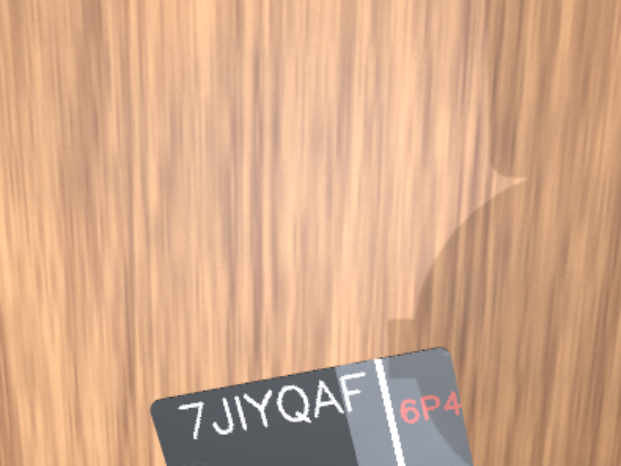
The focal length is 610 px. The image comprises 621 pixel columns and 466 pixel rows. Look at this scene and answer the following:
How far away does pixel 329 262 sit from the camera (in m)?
0.161

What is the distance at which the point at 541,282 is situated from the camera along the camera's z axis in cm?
15.4

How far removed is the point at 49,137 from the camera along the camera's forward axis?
168 mm

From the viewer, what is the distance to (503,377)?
159 mm

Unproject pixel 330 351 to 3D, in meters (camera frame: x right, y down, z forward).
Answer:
(0.006, 0.032, 0.165)

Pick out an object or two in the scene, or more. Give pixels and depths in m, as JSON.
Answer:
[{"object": "card", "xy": [313, 455], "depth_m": 0.169}]

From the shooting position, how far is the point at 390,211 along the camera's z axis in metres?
0.157

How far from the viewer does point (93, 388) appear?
0.177m

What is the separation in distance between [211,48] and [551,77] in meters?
0.084

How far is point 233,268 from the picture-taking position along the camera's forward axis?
16.6 centimetres

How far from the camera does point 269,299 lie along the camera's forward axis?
16.5 cm

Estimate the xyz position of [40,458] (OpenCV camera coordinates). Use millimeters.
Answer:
(-79, 66, 183)
